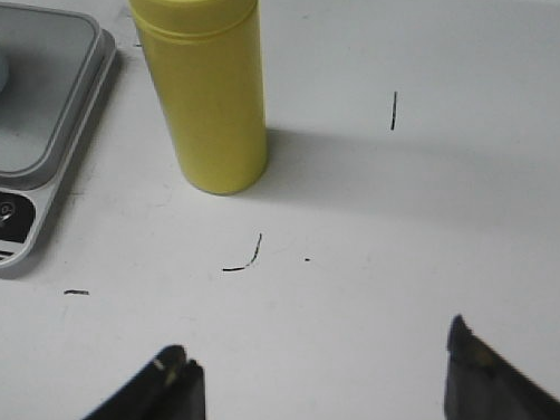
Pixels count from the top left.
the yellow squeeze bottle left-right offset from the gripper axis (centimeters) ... left: 6
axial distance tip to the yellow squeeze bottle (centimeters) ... 17
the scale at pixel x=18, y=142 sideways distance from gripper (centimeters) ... left: 19
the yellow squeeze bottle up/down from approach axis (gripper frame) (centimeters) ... up: 7
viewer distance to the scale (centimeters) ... 36
